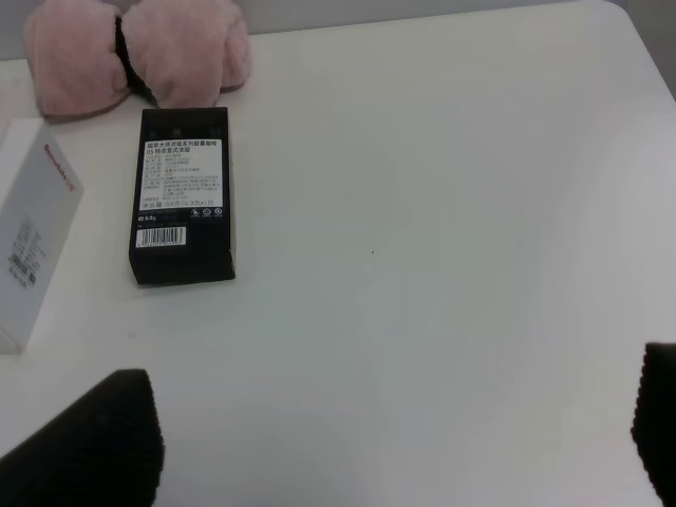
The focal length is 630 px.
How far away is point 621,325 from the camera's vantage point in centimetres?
41.8

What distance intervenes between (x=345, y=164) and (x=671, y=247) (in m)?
0.250

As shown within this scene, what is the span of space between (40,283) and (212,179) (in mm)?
143

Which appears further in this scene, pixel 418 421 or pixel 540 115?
pixel 540 115

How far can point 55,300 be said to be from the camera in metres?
0.460

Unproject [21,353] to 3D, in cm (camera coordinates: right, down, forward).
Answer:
(-21.2, 6.5, 43.4)

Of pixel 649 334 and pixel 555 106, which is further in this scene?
pixel 555 106

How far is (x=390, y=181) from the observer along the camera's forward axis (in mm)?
512

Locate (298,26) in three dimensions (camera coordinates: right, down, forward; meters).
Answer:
(-0.038, -0.235, 0.654)

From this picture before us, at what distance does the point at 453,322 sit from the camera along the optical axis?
427 mm

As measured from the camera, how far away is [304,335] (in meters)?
0.428

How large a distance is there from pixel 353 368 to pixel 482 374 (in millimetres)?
81

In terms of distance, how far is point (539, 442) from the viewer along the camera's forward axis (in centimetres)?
37.4

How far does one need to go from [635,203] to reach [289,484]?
0.323 metres

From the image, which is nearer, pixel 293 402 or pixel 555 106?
pixel 293 402

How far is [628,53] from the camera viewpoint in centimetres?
59.1

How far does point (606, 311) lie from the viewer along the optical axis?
0.425 metres

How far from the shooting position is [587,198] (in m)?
0.487

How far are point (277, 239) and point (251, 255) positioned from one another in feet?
0.077

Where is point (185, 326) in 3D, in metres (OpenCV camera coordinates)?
(-0.104, 0.048, 0.439)

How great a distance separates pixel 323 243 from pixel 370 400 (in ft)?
0.432
